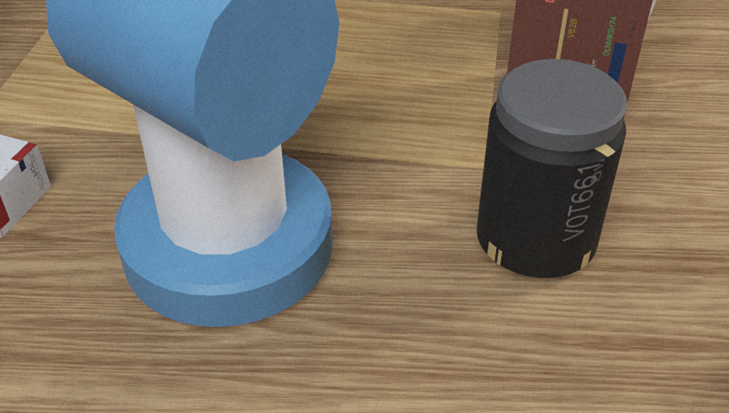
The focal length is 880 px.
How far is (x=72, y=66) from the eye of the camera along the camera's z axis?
45.2cm

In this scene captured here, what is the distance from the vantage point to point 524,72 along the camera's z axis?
0.493 metres

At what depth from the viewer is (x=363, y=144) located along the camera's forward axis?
2.057 feet

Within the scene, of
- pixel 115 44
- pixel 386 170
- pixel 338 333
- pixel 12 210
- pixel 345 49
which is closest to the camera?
pixel 115 44

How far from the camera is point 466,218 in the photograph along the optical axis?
0.572 metres

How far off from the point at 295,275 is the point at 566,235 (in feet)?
0.512

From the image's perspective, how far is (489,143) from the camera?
19.57 inches

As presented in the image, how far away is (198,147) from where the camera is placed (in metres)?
0.447

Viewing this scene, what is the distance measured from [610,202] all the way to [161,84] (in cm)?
32.0

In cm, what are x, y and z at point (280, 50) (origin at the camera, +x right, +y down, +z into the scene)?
(-4.0, -7.4, 41.8)

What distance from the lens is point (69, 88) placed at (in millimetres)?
679

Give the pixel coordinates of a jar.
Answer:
(550, 166)

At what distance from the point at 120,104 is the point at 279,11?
0.974ft

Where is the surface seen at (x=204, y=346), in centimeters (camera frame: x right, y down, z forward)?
(-9.1, 7.9, 49.7)

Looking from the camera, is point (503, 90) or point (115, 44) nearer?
point (115, 44)

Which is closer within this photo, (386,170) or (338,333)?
(338,333)

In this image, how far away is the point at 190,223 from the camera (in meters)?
0.486

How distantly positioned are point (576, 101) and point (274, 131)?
0.535 ft
